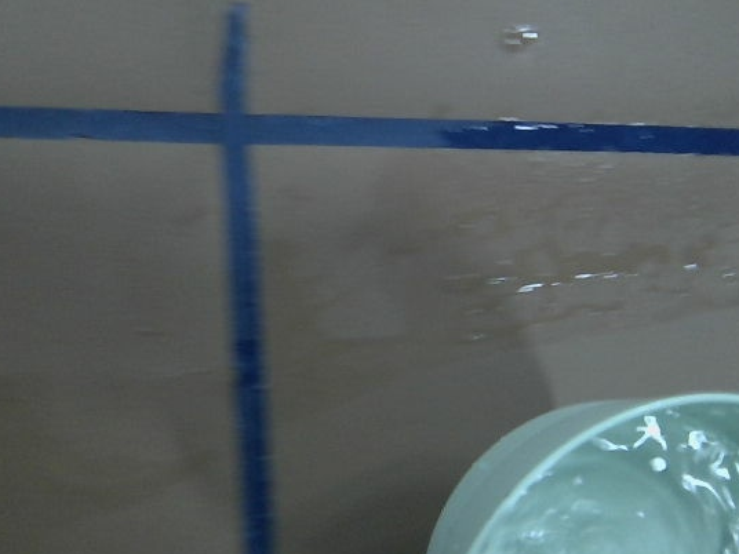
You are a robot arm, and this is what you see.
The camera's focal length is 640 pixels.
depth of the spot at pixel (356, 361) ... 22.4 cm.
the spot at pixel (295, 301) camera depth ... 22.1 cm.
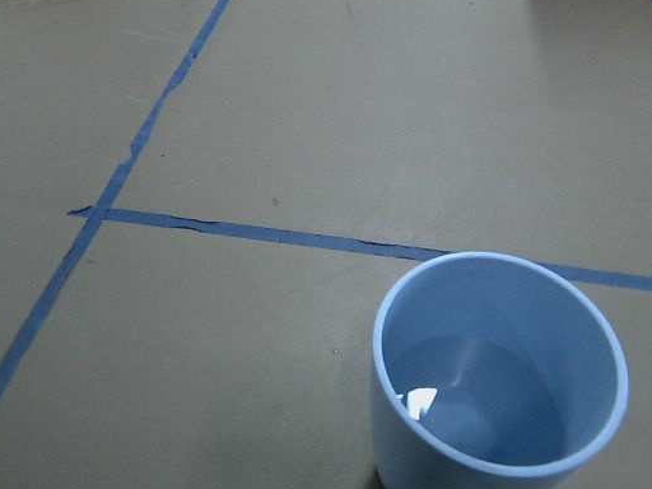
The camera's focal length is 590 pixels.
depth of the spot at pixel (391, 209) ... 36.8 cm.
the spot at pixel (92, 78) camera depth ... 45.7 cm.
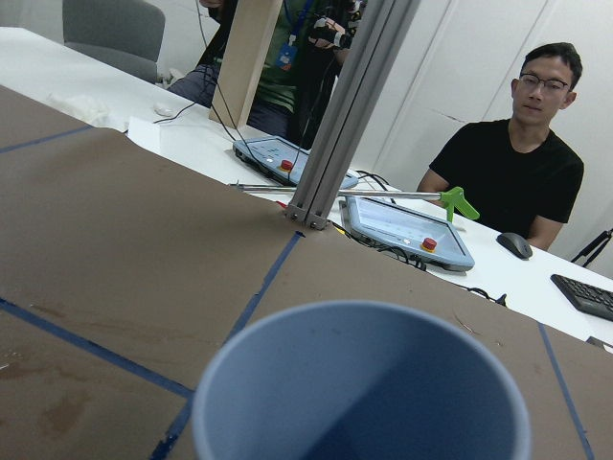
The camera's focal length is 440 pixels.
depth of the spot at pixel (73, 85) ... 117.6 cm.
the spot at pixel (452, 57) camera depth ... 231.8 cm.
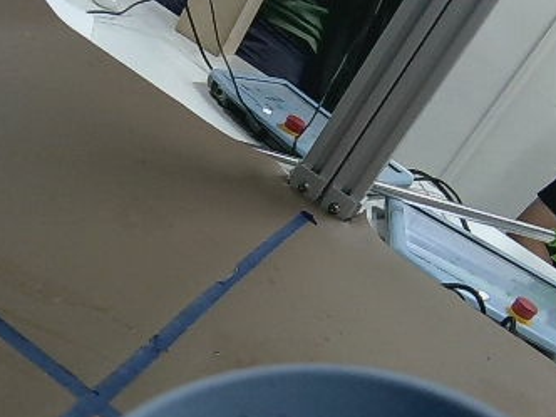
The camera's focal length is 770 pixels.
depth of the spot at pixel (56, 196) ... 47.7 cm.
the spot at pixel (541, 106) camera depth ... 246.5 cm.
